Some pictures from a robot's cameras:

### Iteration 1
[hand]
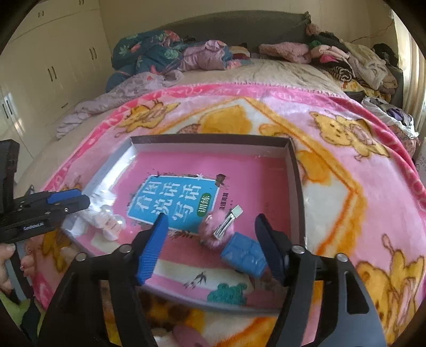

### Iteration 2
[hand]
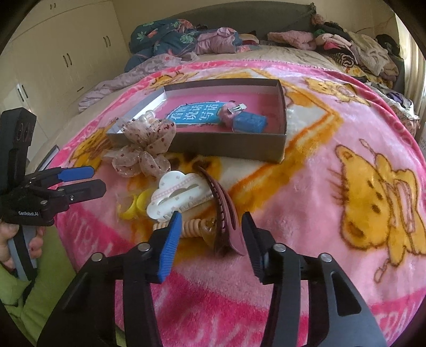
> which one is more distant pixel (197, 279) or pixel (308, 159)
I think pixel (308, 159).
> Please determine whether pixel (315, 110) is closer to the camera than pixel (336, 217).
No
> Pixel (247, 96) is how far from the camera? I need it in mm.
Close to 326mm.
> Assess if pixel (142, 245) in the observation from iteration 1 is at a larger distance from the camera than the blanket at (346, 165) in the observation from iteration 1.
No
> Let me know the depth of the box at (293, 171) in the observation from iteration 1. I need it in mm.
Roughly 192mm.
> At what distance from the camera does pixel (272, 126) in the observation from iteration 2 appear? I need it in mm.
236mm, roughly.
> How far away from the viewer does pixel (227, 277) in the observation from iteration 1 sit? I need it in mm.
Roughly 139mm.
